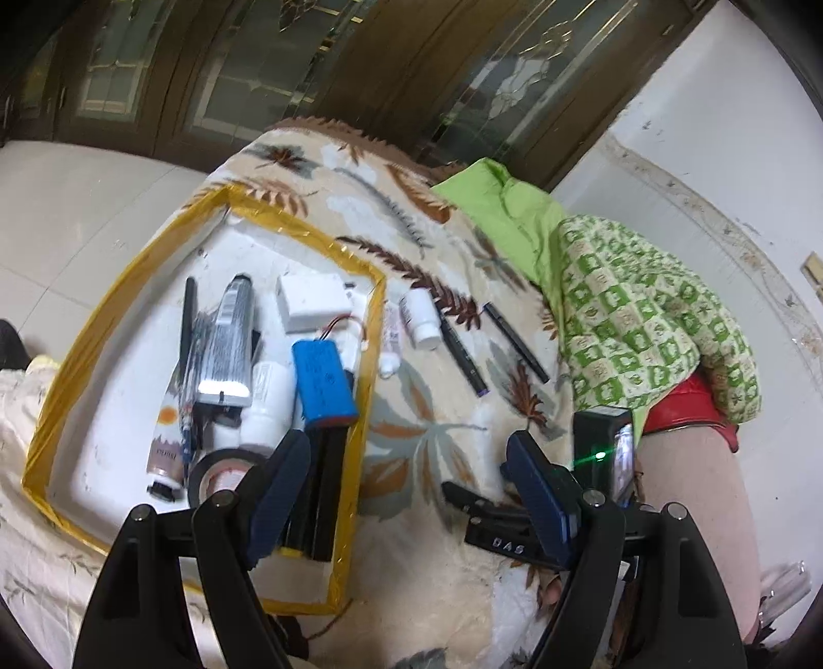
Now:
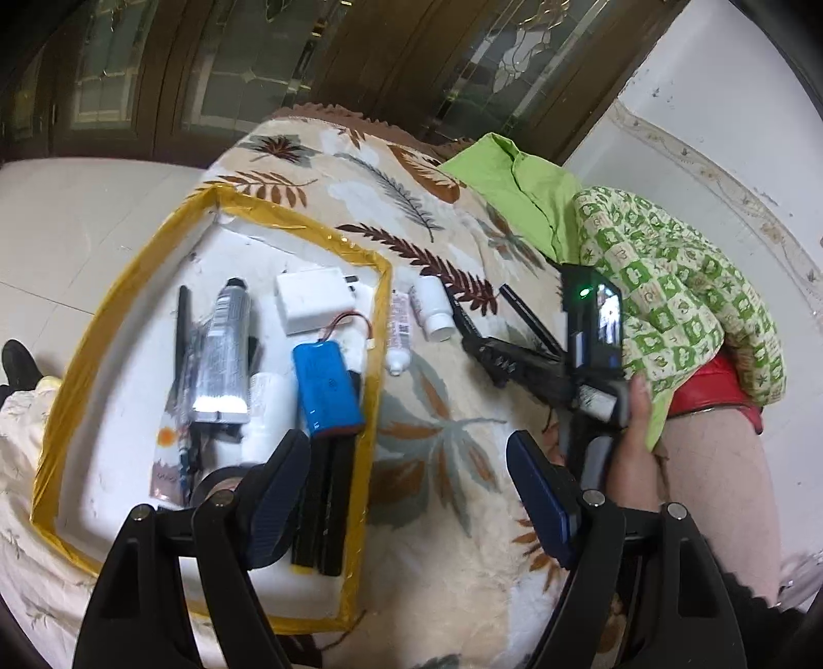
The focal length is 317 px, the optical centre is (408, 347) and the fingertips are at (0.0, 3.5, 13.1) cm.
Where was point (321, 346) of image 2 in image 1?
[320, 343]
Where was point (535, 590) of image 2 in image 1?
[517, 585]
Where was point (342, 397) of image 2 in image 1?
[338, 390]
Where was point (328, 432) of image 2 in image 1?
[324, 421]
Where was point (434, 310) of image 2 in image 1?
[422, 321]
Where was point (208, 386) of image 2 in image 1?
[213, 370]
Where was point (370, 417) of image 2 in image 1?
[362, 412]
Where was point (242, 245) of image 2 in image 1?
[247, 246]
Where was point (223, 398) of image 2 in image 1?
[227, 382]
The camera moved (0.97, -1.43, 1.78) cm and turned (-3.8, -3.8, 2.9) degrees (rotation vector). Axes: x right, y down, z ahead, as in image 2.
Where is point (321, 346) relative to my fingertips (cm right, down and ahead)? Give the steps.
Match in image 1: (320, 343)
Lens distortion: small
With the camera's turn undone = (320, 343) rotated by (3.8, 3.8, -2.9) degrees = (341, 326)
Disparity in x = 341 − 321 = 20 px
Pixels from centre = 341 − 408 = -67 px
Depth = (focal length × move right − pixels from centre × move ahead) ÷ disparity = (317 × 0.97 − (-67) × 1.78) ÷ 20 = (307.49 − (-119.26)) ÷ 20 = 426.75 ÷ 20 = 21.3 cm
Right of the camera ≈ -6.0 cm
Down from the camera ≈ -0.1 cm
From the fingertips = (right, down, depth) − fingertips = (-6.0, -0.1, 21.3) − (0.0, 3.5, 13.1) = (-6.0, -3.6, 8.2) cm
Between the fingers? no
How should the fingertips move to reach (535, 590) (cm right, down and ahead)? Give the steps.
Match in image 1: (517, 585)
Lens distortion: too large to triangulate
Estimated depth ≈ 18.0 cm
Right of the camera ≈ 10.0 cm
Down from the camera ≈ 19.1 cm
From the fingertips = (right, down, depth) − fingertips = (10.0, 19.1, 18.0) − (0.0, 3.5, 13.1) = (10.0, 15.6, 4.9) cm
Between the fingers? no
